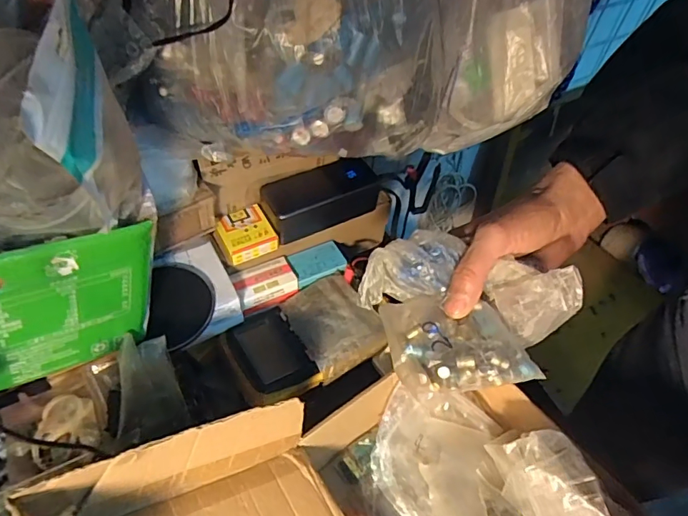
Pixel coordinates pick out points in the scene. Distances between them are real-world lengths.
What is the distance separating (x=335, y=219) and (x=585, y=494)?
345 millimetres

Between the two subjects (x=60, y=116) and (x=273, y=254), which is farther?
(x=273, y=254)

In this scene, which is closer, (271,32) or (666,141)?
(271,32)

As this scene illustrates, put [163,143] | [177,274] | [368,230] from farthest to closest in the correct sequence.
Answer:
[368,230] > [177,274] > [163,143]

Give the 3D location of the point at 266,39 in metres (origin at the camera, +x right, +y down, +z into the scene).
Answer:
(-0.051, -0.141, 0.308)

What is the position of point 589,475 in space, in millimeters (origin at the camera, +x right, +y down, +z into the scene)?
(181, 161, 357)

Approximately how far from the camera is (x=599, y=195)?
36.9 centimetres

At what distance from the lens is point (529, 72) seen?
0.427 meters

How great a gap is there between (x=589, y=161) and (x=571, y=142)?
2.8cm

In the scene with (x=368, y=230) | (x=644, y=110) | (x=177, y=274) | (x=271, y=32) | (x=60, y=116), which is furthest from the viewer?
(x=368, y=230)

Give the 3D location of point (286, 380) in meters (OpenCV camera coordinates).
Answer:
(-0.057, 0.121, 0.469)

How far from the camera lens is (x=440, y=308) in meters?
0.350

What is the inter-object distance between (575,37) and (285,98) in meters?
0.298

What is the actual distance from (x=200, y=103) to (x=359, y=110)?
12.2 centimetres

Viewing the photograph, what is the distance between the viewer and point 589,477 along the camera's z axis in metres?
0.356

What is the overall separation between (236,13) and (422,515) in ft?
1.369

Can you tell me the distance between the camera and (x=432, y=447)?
17.62 inches

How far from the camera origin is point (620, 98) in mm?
375

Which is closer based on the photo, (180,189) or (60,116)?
(60,116)

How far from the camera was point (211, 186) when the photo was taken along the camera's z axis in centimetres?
49.0

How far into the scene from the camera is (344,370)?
496 millimetres

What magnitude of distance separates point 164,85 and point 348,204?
0.761 ft

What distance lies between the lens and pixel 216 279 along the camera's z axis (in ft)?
1.585
